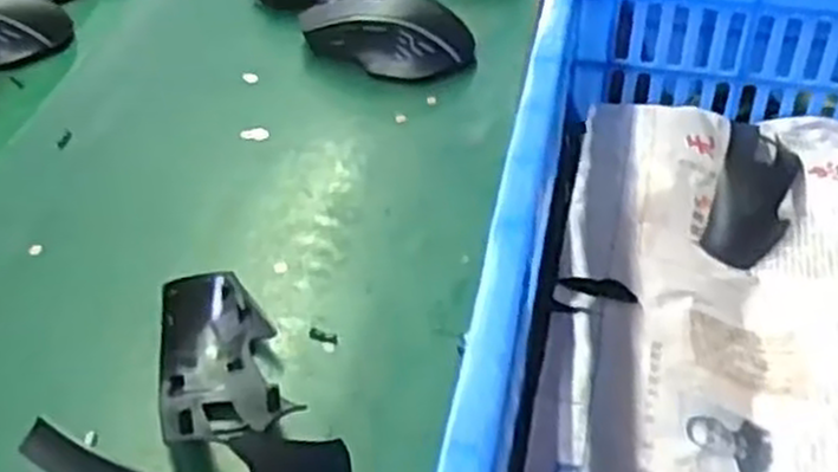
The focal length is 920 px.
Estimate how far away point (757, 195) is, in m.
0.576
